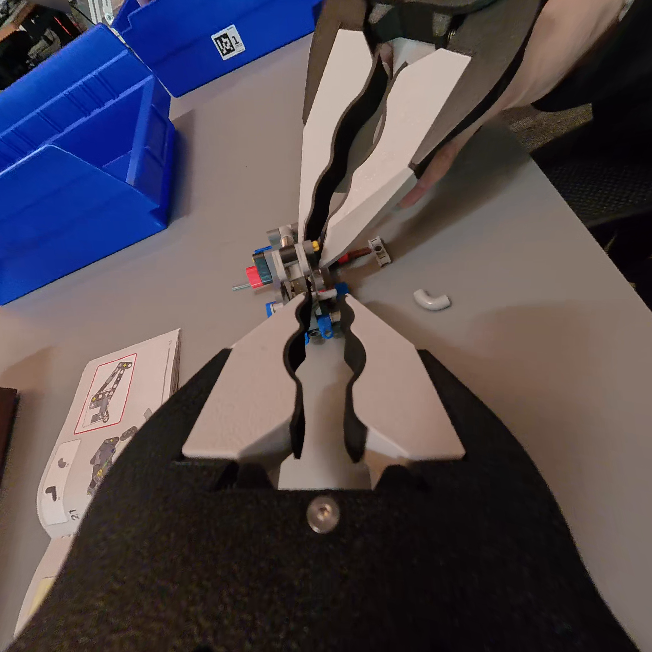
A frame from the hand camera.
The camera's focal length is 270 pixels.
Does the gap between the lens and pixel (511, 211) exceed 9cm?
Yes
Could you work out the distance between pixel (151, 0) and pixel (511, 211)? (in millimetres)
Approximately 575mm
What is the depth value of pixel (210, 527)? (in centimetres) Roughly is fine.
Approximately 5cm
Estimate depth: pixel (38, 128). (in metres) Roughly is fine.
Approximately 0.35m
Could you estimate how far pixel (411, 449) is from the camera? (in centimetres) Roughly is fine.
Approximately 6cm
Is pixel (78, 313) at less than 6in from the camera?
No
